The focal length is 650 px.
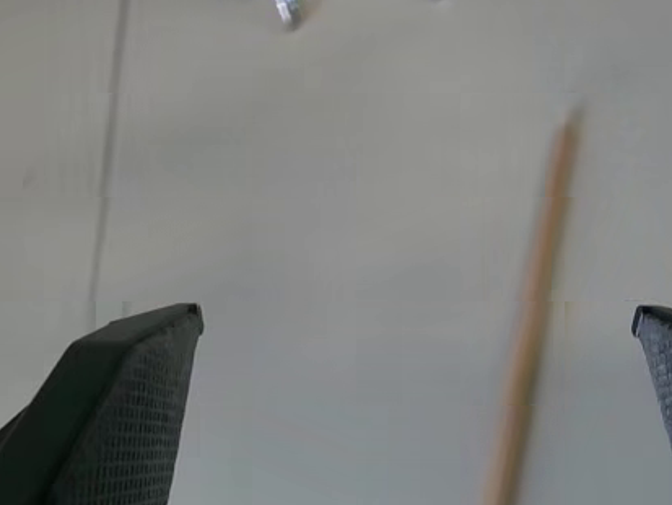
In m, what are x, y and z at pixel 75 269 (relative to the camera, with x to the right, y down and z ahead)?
(-0.105, 0.007, 0.262)

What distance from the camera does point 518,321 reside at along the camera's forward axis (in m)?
0.203

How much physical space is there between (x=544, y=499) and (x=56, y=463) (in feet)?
0.544

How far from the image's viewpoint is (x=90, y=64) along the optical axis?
27.2 centimetres

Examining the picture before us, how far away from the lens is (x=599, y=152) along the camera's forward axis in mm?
203

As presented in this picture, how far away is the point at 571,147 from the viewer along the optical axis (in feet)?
0.673

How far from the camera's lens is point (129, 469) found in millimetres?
72

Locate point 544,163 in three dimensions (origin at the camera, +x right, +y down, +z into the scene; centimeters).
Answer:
(6.7, -2.9, 20.7)

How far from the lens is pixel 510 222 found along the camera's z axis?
0.208 meters

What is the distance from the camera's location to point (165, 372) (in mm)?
86

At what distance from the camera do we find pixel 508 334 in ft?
0.667

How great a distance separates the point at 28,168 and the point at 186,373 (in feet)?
0.697

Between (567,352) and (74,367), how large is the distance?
161mm

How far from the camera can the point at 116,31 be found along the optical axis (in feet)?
0.883

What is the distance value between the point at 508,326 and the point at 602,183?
5.4 cm

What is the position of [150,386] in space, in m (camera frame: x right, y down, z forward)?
(-0.023, 0.017, 0.080)

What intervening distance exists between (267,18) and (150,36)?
0.052m

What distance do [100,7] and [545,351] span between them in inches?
8.78
